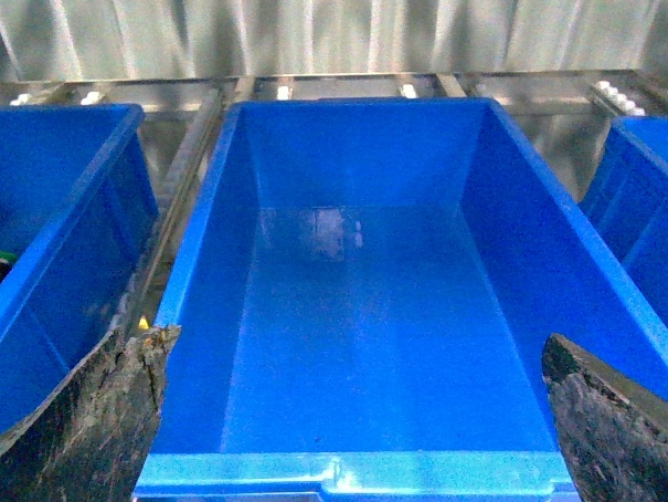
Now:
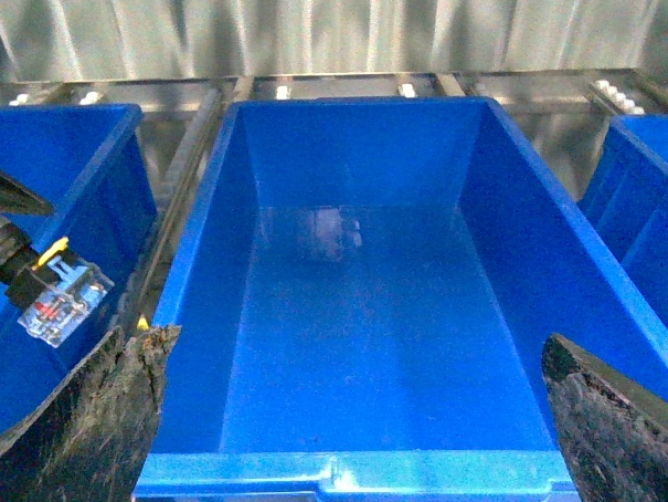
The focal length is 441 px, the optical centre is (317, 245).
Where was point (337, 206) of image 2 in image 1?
[338, 206]
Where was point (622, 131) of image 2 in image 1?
[623, 132]
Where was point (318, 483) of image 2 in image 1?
[321, 484]
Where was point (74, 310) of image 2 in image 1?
moved
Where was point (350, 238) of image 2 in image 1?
[351, 238]
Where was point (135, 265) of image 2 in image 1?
[136, 266]
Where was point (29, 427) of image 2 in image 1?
on the gripper
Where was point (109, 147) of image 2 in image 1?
[111, 147]
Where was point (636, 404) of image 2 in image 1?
on the gripper
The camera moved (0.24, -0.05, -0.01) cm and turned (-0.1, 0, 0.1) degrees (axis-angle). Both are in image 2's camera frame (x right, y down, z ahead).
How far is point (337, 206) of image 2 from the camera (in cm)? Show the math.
Match in image 1: (338, 206)
Lens distortion: small
Corrected for the turn = (338, 206) rotated by (0.1, 0, -0.1) degrees = (338, 205)
Parallax in x = 338 - 337 = 1 px, too small to triangulate
Estimated depth: about 72.6 cm
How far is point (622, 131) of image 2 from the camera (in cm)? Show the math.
Match in image 1: (623, 132)
Lens distortion: small
Corrected for the turn = (623, 132) rotated by (0.1, 0, -0.1) degrees = (623, 131)
Parallax in x = 623 - 622 = 1 px, too small to triangulate
Estimated depth: about 53.2 cm
